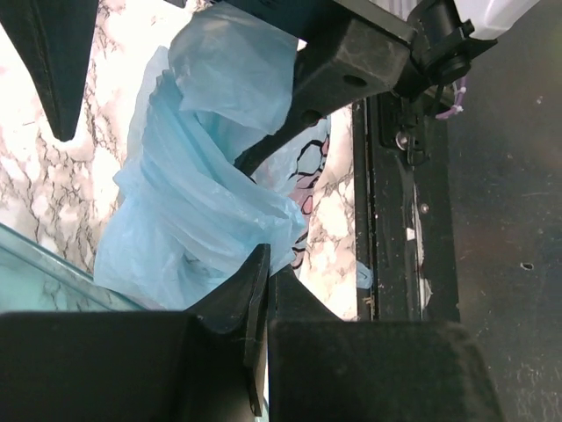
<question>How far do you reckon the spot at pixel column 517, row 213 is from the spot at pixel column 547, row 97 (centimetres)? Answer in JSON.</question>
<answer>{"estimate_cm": 23.1}</answer>
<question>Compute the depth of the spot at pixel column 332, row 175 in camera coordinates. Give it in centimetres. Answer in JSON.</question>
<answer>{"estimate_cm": 43.8}</answer>
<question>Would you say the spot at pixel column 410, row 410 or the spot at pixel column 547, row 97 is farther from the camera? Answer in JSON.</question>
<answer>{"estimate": "spot at pixel column 547, row 97"}</answer>
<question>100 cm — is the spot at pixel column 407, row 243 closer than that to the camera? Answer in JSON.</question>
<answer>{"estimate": true}</answer>
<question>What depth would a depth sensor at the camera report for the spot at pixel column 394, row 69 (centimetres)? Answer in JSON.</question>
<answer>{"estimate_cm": 9.9}</answer>
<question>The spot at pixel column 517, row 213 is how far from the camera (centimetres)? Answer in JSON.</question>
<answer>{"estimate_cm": 52.4}</answer>
